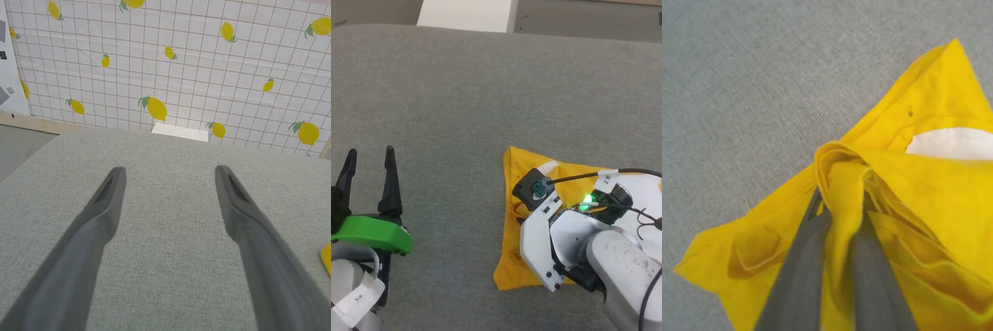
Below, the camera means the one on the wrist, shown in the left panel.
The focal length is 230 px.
Looking through the camera, the spot at pixel x=269, y=186 is about 312 mm away.
Measured from the camera, the spot at pixel x=3, y=21 is 788 mm away.
The depth of the lemon-print panel located at x=189, y=69 is 805 mm.
The distance between the lens and the spot at pixel x=155, y=310 is 177 mm.
Measured point to point, the spot at pixel x=91, y=53 and the lemon-print panel located at x=189, y=69 are 372 mm apart.
